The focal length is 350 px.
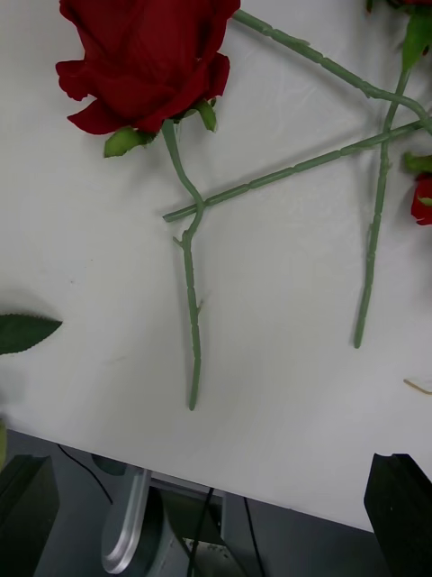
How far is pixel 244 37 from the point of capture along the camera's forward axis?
205 mm

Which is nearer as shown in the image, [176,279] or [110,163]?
[110,163]

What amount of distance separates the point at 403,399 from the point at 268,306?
216mm

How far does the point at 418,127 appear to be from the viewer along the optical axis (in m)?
0.25

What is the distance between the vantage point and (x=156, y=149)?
0.730 feet

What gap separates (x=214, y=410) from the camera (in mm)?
335

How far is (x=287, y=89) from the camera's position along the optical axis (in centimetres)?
22.2

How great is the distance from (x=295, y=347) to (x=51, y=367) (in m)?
0.21

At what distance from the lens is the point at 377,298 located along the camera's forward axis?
0.31m

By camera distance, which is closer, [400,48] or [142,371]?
[400,48]

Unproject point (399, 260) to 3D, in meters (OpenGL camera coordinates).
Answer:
(0.158, 0.024, -0.299)

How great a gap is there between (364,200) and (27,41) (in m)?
0.24

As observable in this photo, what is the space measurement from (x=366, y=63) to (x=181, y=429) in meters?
0.33

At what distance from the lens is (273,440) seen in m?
0.37

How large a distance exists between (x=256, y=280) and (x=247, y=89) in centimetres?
13.4

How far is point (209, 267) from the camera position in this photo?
26.7 centimetres

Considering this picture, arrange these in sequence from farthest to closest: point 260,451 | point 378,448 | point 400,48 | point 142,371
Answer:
point 378,448 → point 260,451 → point 142,371 → point 400,48

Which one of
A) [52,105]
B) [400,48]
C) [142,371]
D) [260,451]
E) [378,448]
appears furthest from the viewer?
[378,448]

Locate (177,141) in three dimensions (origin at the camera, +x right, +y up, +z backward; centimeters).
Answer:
(-2.3, 9.3, -22.3)

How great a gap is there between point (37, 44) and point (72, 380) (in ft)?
0.76

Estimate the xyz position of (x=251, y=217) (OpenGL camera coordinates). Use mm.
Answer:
(27, 51, -256)

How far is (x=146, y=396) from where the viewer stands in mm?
311

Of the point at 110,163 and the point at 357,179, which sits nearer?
the point at 110,163
